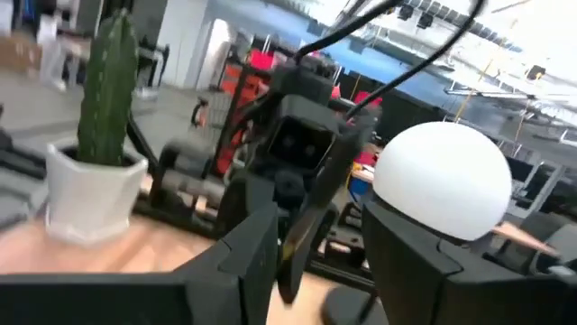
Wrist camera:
depth of the spot at (61, 259)
approximately 43.1 centimeters
What is the distance between the spot at (61, 259) and the spot at (178, 208), measured point to point?
approximately 22.0 centimeters
Guess how far the spot at (178, 208) is from the lens.
approximately 61.9 centimeters
Between the spot at (50, 19) and the spot at (178, 146), which is further from where the shot was taken?
the spot at (50, 19)
If you measured from the camera, would the spot at (320, 165) or the spot at (563, 127) be closer?
the spot at (320, 165)
Guess how far the spot at (436, 89) is from the lens.
approximately 469.4 centimeters
